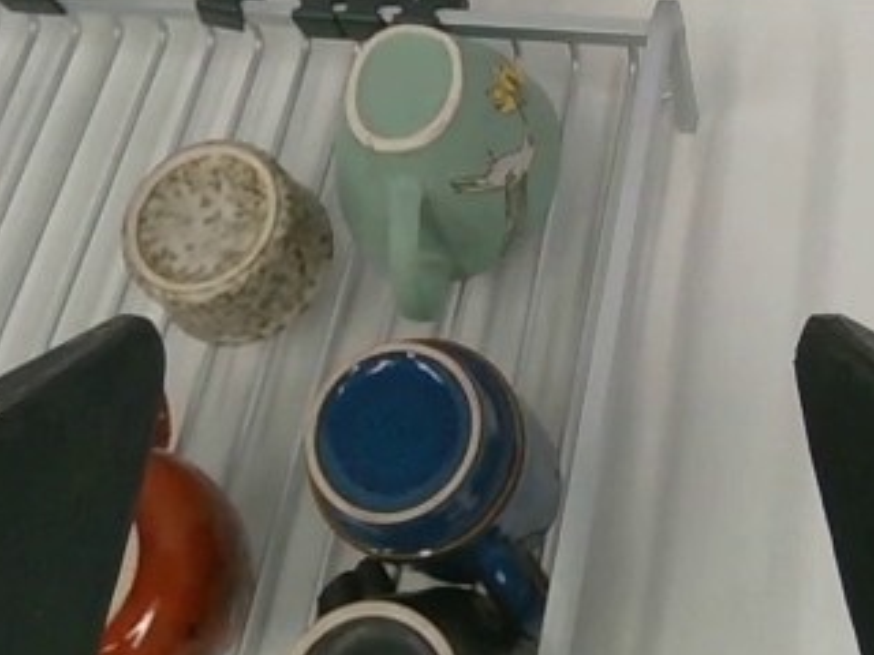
Question: If you average the pixel positions of the mint mug at x=446, y=143 and the speckled beige cup at x=228, y=241, is the result to the right or left of the speckled beige cup at x=228, y=241? Answer in JSON.
Answer: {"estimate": "right"}

Question: Spin the picture half a turn in its own plane. Which side of the speckled beige cup at x=228, y=241 is the mint mug at x=446, y=143 on then, right or left? Answer in JSON.
Answer: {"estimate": "left"}

